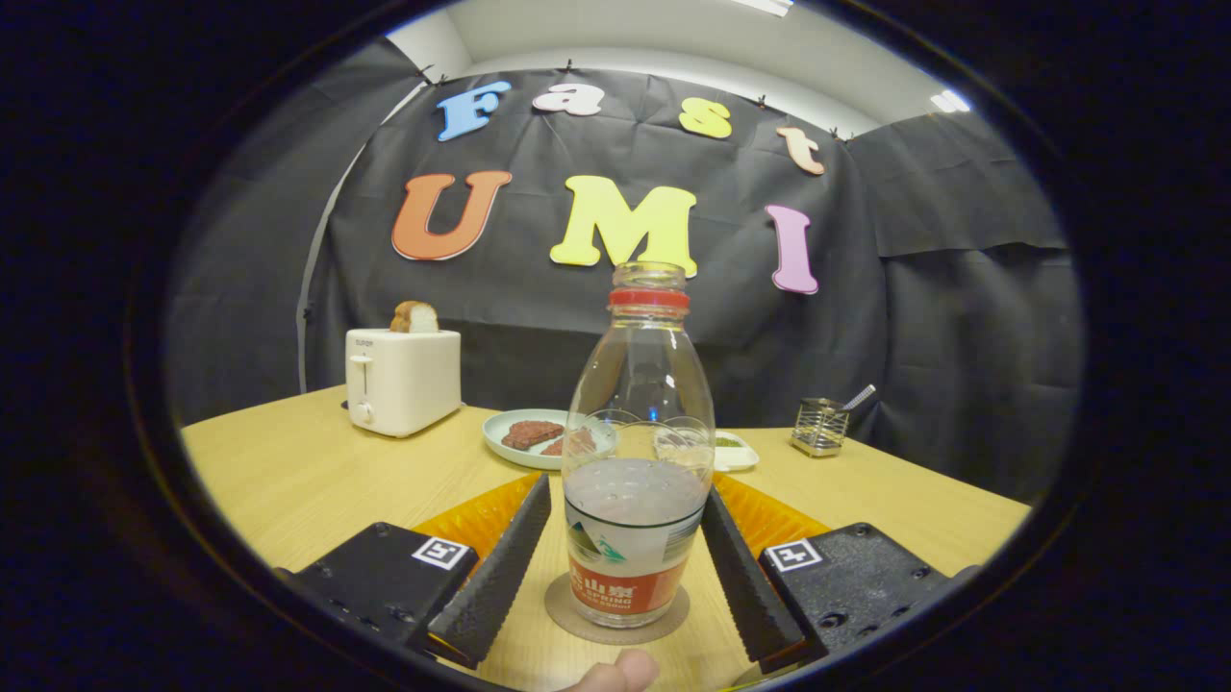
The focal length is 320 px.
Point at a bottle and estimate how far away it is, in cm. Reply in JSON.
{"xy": [639, 431], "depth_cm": 10.0}
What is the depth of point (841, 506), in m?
0.269
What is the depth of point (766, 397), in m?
0.753
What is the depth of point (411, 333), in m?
0.404
